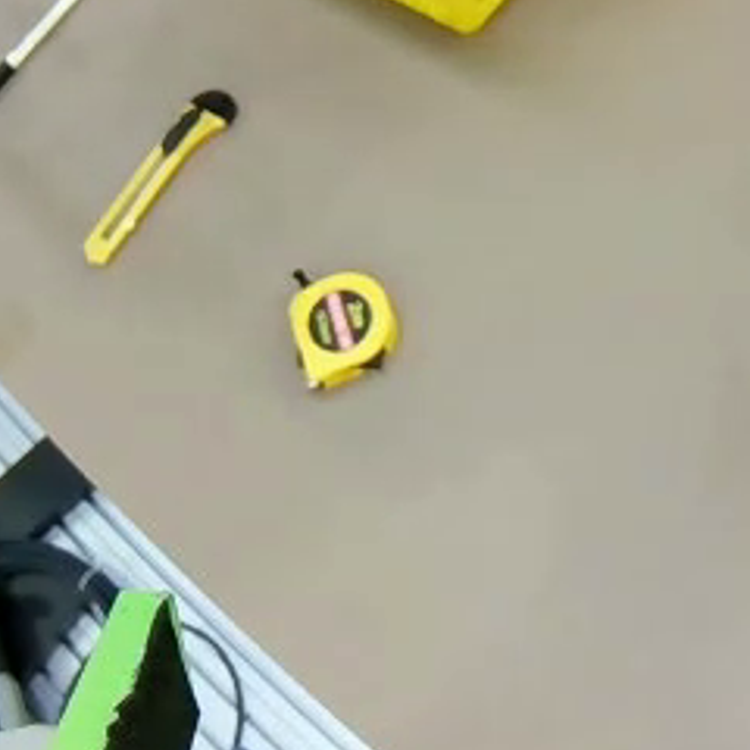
- To pick up the tape measure located at <342, 314>, how wide is it across (mm)?
- 61 millimeters
- Give the depth of the tape measure located at <342, 314> relative to the camera. Measure in mm.
- 649 millimeters
